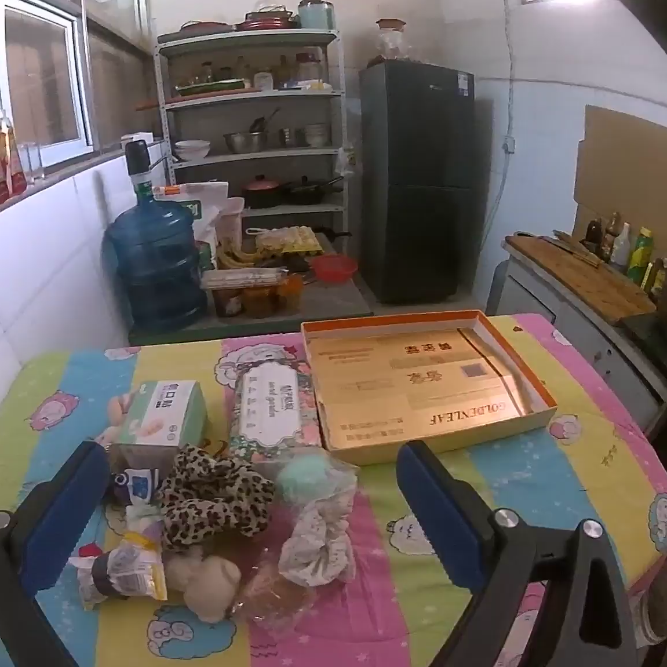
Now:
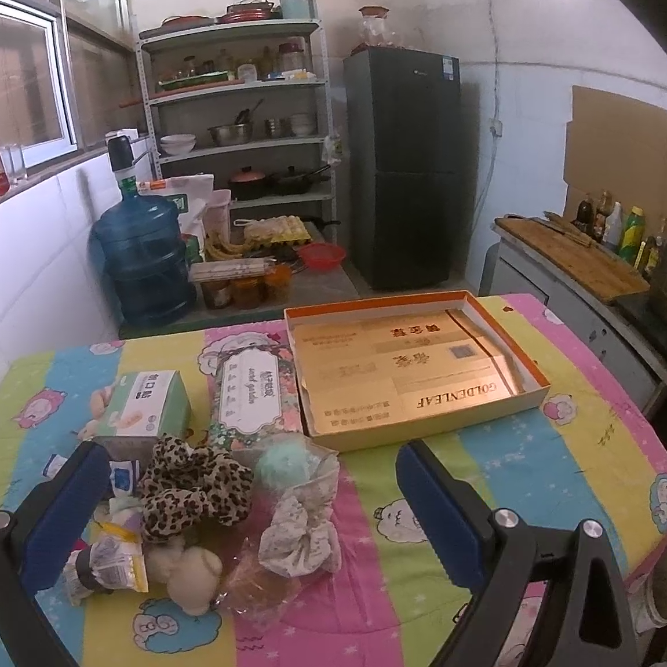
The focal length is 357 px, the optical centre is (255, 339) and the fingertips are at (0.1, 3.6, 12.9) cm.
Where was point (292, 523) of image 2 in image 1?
[312, 535]
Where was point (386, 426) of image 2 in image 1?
[401, 442]
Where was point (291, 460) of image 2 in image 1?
[313, 474]
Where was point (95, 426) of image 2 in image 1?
[114, 433]
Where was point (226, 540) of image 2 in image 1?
[243, 550]
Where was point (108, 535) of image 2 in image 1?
[129, 544]
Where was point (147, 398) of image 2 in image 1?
[168, 407]
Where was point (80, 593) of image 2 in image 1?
[95, 598]
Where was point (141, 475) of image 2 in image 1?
[159, 484]
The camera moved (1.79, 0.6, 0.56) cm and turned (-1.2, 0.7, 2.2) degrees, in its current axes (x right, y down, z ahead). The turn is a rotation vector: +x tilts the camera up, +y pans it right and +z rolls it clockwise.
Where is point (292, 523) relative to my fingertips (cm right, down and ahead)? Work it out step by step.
Match in image 1: (312, 535)
Lens distortion: too large to triangulate
Estimated depth: about 21.8 cm
Right of the camera: about 2.5 cm
Down from the camera: about 12.5 cm
Offset = (right, down, depth) - fingertips = (2.5, 12.5, 21.8) - (0.1, 3.6, 12.9) = (2.4, 8.9, 8.9) cm
Would the fingertips close on that exact spot? no
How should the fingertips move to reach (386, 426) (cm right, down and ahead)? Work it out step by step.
Match in image 1: (401, 442)
Lens distortion: too large to triangulate
Estimated depth: about 31.5 cm
Right of the camera: about 12.5 cm
Down from the camera: about 8.3 cm
Offset = (right, down, depth) - fingertips = (12.5, 8.3, 31.5) - (0.1, 3.6, 12.9) = (12.4, 4.7, 18.6) cm
Would the fingertips close on that exact spot? no
